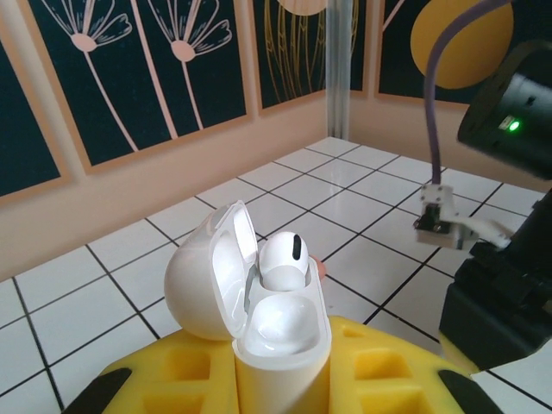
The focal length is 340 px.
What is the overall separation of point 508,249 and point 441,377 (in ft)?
0.74

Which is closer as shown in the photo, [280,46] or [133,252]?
[133,252]

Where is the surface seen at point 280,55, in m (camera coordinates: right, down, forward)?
(0.013, -0.315, 0.698)

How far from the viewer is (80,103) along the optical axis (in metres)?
0.47

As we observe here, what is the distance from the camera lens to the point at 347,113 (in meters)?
0.85

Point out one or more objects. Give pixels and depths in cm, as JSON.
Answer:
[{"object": "white charging case", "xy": [285, 345], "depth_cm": 7.2}]

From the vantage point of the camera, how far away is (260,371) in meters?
0.07

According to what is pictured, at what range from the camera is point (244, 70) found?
648 millimetres

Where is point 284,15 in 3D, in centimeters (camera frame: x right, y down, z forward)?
(1.9, -38.3, 66.9)

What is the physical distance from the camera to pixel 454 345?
0.25 metres

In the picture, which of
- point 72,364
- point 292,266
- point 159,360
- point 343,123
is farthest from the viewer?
point 343,123

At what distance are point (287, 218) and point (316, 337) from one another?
1.580 ft

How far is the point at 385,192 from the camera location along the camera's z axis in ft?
1.98

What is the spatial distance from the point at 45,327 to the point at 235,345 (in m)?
0.43

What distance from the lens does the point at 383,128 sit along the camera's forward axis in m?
0.80

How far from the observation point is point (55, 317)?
0.41 m

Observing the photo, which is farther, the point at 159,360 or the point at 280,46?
the point at 280,46

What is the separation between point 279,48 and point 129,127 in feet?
1.13
